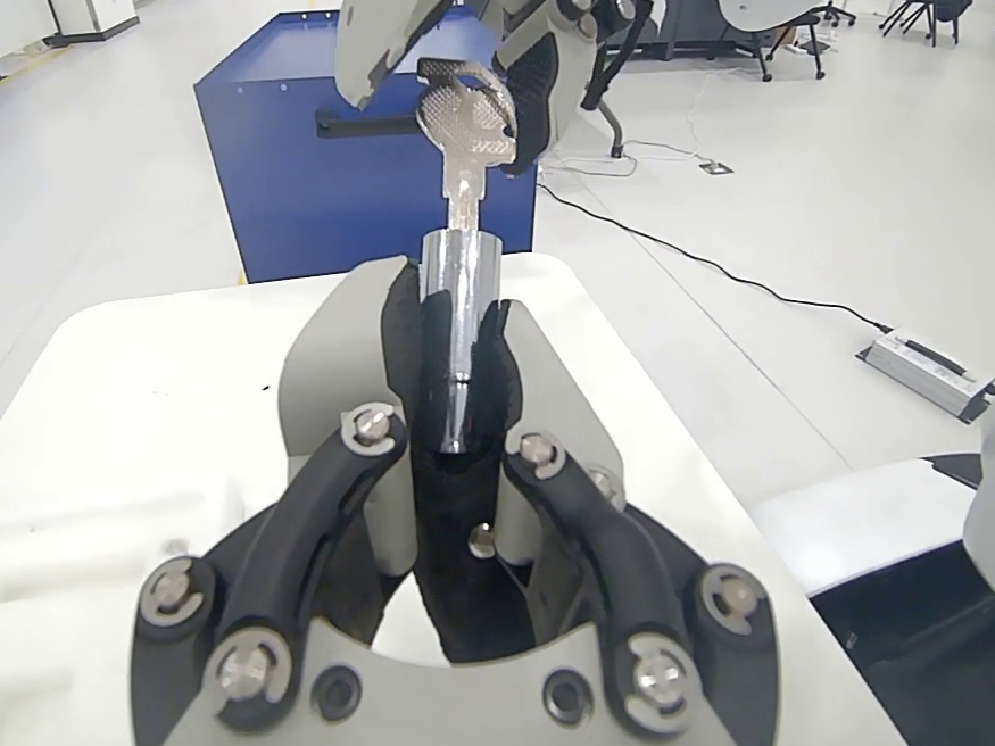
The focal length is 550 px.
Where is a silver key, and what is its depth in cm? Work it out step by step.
Pixel: (469, 121)
Edge pixels: (433, 144), (515, 144)
Apparent size = 515 - 433 = 82 px
Actual size ≈ 2.3 cm
Depth = focal length × actual size / apparent size = 550 × 2.3 / 82 = 15.4 cm
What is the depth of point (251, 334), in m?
0.585
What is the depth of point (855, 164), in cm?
252.7
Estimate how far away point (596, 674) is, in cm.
5.9
